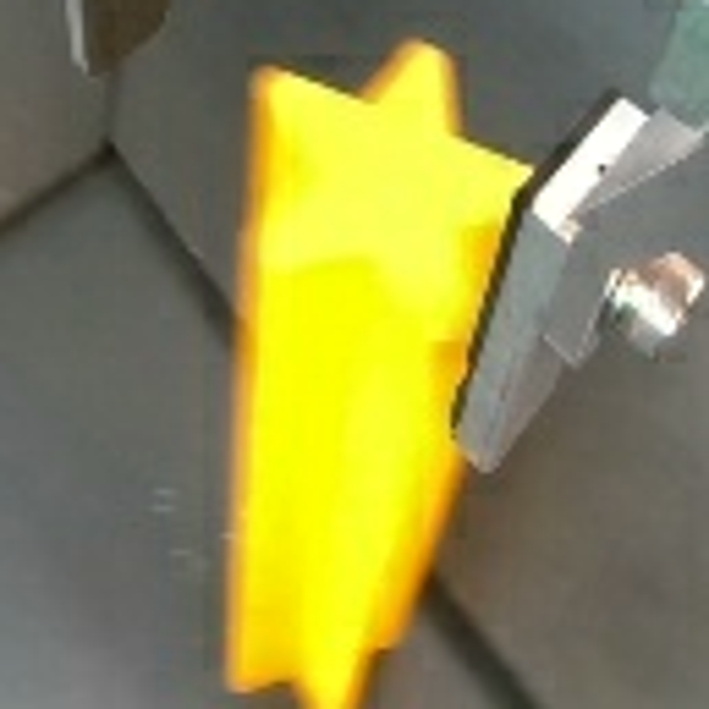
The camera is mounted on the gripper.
Query: What is the distance between the camera and the point at 52,618?
A. 0.549 metres
B. 0.259 metres
Result: B. 0.259 metres
Query: camera to the point at 316,173 distance pls
A. 0.151 metres
B. 0.042 metres
C. 0.080 metres
Result: A. 0.151 metres
Query: At what distance from the camera does the point at 343,530 appear?
A. 0.344 metres
B. 0.197 metres
Result: B. 0.197 metres
Query: Estimate the camera's range to the point at 228,195.
A. 0.632 metres
B. 0.315 metres
Result: B. 0.315 metres
